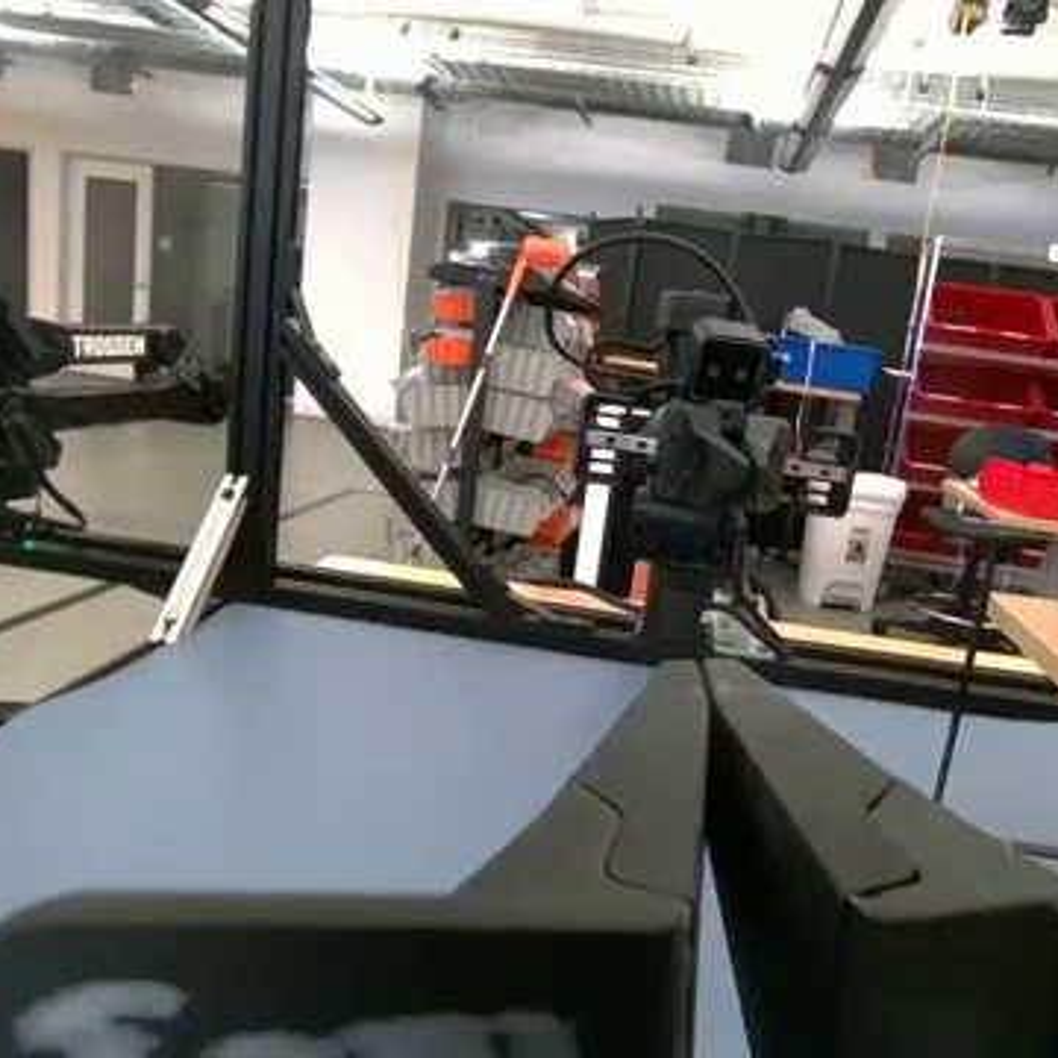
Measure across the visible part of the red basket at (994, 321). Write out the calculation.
Real size ≈ 44.8 cm
Edge pixels: (932, 311), (1051, 328)
Size in the image = √((1051 − 932)² + (328 − 311)²) = 120 px
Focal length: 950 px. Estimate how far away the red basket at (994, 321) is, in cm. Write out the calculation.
Distance = focal length × real size ÷ size in the image = 950 × 44.8 ÷ 120 = 354.7 cm
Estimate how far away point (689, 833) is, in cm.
6.6
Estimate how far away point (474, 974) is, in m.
0.035
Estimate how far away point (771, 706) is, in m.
0.090
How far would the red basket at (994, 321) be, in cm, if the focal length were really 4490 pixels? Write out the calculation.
Distance = focal length × real size ÷ size in the image = 4490 × 44.8 ÷ 120 = 1676.3 cm
